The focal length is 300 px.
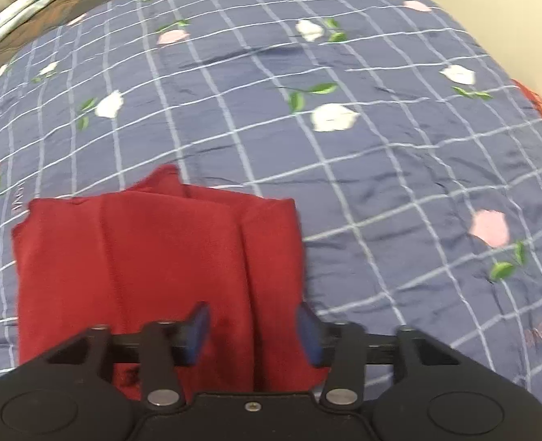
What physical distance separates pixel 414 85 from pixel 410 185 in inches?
6.06

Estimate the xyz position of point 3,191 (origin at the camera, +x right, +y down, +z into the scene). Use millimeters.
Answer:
(-400, -52, 319)

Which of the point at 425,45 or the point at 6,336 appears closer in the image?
the point at 6,336

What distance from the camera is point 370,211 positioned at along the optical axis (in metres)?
0.288

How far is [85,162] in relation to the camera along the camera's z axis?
1.063 ft

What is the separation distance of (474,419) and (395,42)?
0.478 metres

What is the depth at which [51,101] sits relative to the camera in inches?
14.68

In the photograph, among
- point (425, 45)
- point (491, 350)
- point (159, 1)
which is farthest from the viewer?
point (159, 1)

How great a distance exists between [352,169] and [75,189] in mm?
322

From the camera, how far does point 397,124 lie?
0.314 m

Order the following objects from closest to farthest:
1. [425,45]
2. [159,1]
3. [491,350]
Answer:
[491,350] → [425,45] → [159,1]

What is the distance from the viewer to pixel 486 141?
0.297 meters

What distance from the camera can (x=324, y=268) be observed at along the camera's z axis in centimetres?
27.1

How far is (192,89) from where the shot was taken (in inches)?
13.80

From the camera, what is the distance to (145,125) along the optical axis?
13.19 inches

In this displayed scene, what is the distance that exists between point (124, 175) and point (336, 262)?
247 millimetres

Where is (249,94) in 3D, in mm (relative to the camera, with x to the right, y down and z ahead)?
(-24, -151, 340)

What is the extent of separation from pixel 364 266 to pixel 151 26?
49.9cm

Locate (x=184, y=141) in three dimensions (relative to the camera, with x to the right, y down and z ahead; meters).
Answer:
(-0.096, -0.089, 0.322)

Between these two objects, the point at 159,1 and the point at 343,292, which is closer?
the point at 343,292

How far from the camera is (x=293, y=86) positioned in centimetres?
34.1

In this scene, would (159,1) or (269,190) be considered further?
(159,1)

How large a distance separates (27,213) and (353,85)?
452 millimetres
